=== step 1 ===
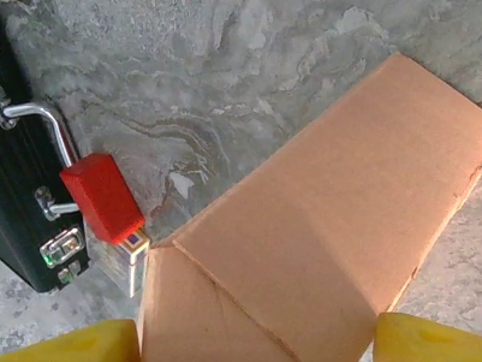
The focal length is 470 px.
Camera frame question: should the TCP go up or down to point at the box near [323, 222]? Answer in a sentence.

I'd say up.

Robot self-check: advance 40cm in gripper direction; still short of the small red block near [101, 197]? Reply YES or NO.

NO.

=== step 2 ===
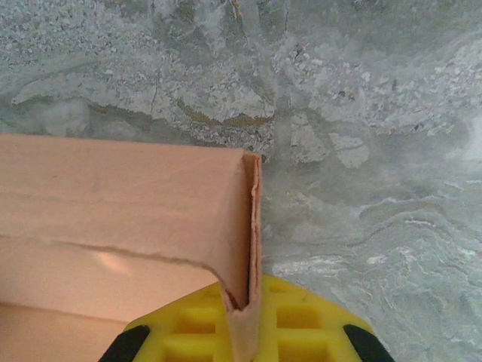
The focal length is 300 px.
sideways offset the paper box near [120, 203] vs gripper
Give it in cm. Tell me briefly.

3.4cm left, approximately.

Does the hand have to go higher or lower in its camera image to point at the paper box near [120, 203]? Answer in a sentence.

It's up.

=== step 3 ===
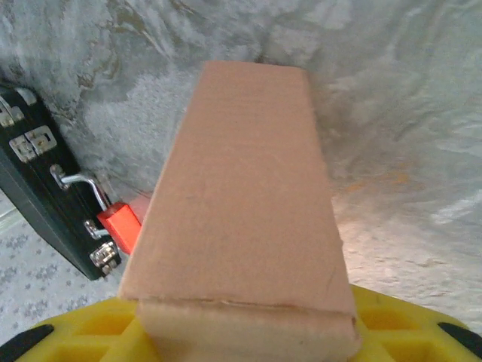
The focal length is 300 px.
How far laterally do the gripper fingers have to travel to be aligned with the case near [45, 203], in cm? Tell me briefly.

23.7cm left to line up with the case near [45, 203].

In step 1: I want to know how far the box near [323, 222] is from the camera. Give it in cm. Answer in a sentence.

Its depth is about 10.4cm.

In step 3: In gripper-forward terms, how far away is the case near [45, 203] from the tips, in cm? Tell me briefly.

Roughly 23.8cm ahead of the tips.

